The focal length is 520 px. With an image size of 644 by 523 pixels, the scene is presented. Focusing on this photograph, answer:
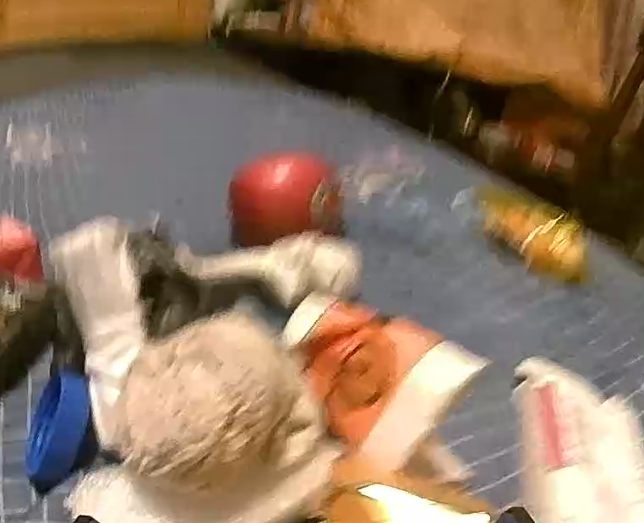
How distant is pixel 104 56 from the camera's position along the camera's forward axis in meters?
1.101

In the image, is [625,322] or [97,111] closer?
[625,322]

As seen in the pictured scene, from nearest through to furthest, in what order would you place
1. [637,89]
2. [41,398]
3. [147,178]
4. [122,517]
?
1. [122,517]
2. [41,398]
3. [147,178]
4. [637,89]

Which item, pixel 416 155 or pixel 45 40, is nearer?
pixel 416 155

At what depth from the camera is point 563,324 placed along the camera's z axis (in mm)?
292

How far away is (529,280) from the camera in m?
0.335

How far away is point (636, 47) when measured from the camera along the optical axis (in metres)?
1.026

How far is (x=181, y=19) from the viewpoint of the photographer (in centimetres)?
151.5

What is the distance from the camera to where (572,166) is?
4.210 feet

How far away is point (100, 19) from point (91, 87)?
0.897 m

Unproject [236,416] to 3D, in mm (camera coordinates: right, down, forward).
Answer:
(-23, 40, 130)

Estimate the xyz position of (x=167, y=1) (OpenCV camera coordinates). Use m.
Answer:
(-0.466, -0.859, 1.466)

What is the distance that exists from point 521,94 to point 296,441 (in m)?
1.440

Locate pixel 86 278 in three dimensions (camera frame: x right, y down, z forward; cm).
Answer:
(-8.9, 0.3, 18.5)

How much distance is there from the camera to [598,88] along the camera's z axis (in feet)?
4.084

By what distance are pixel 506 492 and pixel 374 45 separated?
1350 mm

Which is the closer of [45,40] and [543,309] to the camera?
[543,309]

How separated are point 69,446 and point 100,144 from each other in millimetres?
414

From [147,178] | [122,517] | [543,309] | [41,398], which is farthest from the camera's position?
[147,178]

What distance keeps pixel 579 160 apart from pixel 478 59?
382 mm

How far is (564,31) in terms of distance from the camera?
129.6 cm

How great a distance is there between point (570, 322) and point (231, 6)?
1680mm

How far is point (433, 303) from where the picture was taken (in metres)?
0.286
